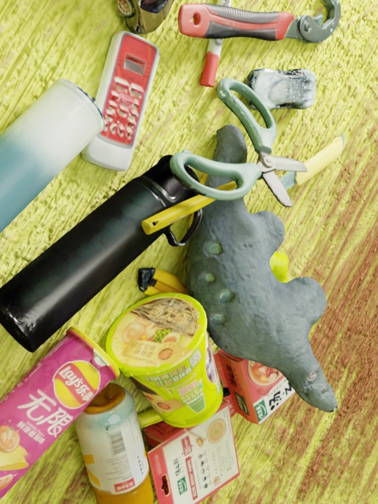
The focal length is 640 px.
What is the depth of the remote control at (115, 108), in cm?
65.2
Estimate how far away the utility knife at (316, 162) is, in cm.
78.4
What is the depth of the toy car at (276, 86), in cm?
76.0
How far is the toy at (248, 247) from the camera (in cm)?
72.6
